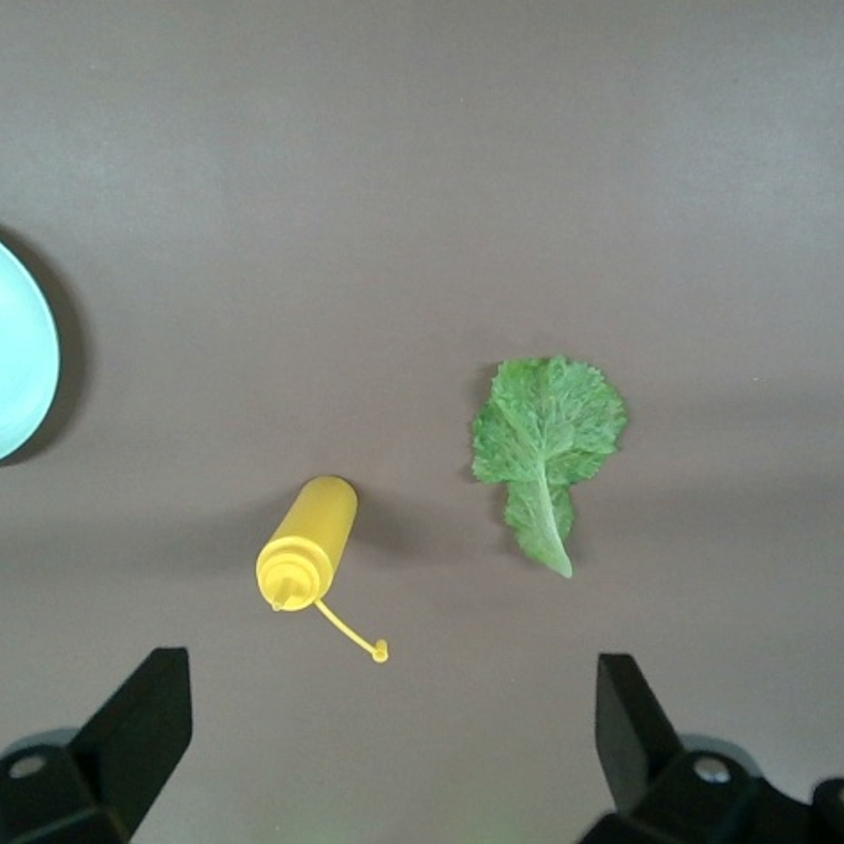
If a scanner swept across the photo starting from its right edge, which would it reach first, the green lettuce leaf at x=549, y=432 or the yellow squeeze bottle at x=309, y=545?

the green lettuce leaf

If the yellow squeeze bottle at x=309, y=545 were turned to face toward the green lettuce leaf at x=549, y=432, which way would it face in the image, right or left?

right

